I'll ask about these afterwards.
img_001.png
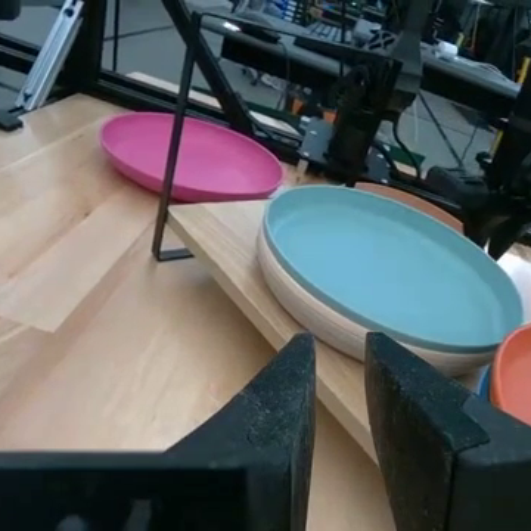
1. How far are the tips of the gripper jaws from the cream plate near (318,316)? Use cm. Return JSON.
{"result_cm": 15.7}
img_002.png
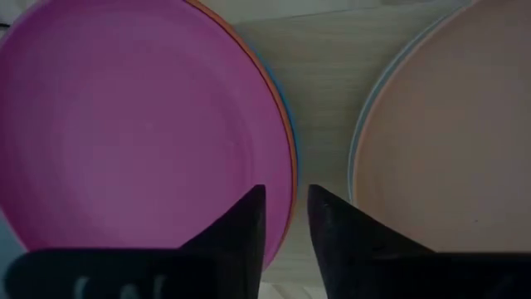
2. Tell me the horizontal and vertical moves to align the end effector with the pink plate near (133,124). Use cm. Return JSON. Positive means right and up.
{"right_cm": -9.3, "up_cm": 1.5}
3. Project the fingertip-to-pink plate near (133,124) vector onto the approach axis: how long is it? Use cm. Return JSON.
{"result_cm": 6.4}
